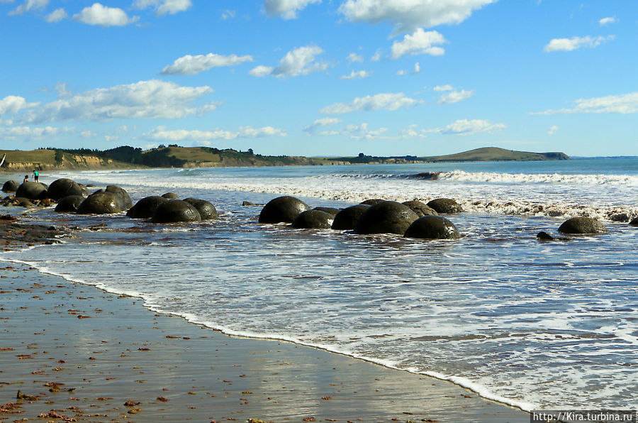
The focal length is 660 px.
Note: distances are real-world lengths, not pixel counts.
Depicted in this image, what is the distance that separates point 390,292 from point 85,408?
601cm

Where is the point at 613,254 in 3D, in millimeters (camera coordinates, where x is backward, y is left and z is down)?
(-14664, -6509, 948)

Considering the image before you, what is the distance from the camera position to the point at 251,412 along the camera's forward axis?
4.89 metres

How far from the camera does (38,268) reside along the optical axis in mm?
12883

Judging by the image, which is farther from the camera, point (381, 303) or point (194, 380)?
point (381, 303)

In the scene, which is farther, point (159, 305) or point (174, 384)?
point (159, 305)

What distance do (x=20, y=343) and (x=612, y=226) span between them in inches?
763

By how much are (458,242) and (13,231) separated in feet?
41.8

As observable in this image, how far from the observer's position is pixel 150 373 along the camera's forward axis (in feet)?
19.3

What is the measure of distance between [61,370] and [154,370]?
83 cm

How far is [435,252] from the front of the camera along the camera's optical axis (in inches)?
603

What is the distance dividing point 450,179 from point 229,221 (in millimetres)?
52740

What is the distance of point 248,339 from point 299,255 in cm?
770

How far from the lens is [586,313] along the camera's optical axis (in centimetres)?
859

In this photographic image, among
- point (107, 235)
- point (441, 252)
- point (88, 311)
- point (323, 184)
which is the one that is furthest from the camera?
point (323, 184)

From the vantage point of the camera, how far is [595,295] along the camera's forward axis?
980 centimetres

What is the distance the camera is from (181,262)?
1381 centimetres

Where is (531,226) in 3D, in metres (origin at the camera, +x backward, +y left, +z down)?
(-22.28, -7.13, 0.49)

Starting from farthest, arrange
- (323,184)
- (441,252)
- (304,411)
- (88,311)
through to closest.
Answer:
(323,184) > (441,252) > (88,311) > (304,411)

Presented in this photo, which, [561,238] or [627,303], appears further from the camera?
[561,238]

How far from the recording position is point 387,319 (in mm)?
8359

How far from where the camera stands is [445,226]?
18156mm

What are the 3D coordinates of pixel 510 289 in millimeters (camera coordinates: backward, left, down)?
(-10453, -3010, 1223)
